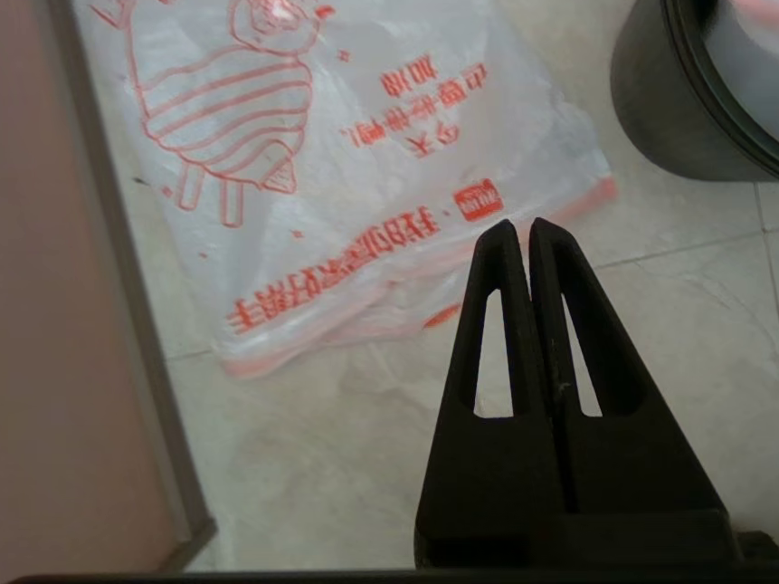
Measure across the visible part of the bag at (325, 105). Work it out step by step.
True size: about 32.8 cm
Edges: (150, 182), (508, 26)
Apparent size = sqrt((508 - 150)^2 + (182 - 26)^2) = 391 px
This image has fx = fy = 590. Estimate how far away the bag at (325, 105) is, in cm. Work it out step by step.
Distance = focal length * true size / apparent size = 590 * 32.8 / 391 = 49.5 cm
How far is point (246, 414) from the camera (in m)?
0.594
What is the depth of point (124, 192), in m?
0.570
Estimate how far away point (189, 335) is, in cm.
58.6
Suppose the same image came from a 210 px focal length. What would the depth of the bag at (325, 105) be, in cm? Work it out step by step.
Distance = focal length * true size / apparent size = 210 * 32.8 / 391 = 17.6 cm
